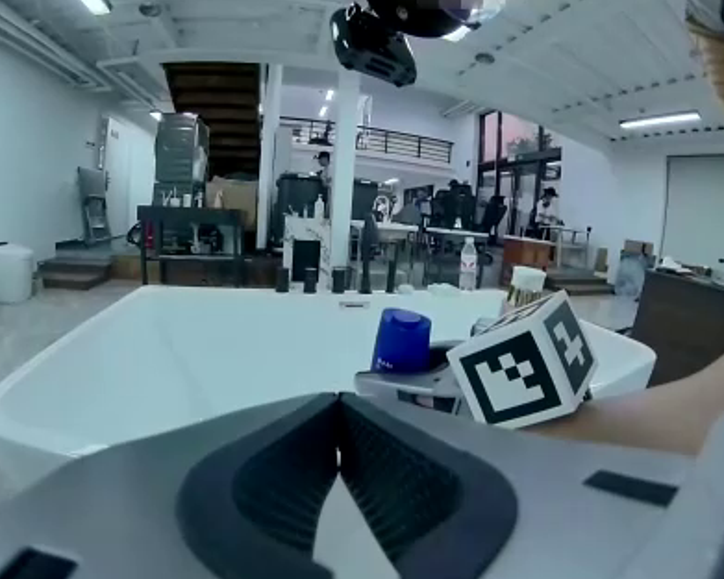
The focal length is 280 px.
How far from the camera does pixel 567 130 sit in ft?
12.305

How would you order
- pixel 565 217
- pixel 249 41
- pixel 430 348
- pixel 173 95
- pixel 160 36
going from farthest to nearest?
pixel 565 217
pixel 173 95
pixel 249 41
pixel 160 36
pixel 430 348

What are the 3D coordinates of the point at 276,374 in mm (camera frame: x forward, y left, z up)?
(809, 252, -261)

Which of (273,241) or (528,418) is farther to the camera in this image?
(273,241)

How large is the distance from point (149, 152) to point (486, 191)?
25.644 ft

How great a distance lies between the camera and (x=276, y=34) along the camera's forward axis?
220.8 centimetres

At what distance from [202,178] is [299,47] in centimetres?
193.2

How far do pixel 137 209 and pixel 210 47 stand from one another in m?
2.014

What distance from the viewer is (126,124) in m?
3.305

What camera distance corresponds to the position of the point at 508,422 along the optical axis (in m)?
0.173

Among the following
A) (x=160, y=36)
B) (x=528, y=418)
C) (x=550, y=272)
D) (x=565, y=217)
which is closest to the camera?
(x=528, y=418)

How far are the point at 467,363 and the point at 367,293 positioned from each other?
0.853m

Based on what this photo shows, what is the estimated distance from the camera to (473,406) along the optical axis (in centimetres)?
18.5

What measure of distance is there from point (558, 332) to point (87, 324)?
33.00 inches

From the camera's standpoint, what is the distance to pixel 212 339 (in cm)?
79.1

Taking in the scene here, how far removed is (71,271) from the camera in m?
2.137

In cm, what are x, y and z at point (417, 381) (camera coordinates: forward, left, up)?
(24.1, -4.9, -8.1)

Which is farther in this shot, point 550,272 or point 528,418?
point 550,272

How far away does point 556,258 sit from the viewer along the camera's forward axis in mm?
5044

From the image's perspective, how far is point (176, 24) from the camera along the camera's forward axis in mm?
1791

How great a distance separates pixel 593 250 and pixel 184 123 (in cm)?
718.4

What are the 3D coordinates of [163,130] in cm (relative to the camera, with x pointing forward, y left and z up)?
(242.8, 224.8, 180.4)
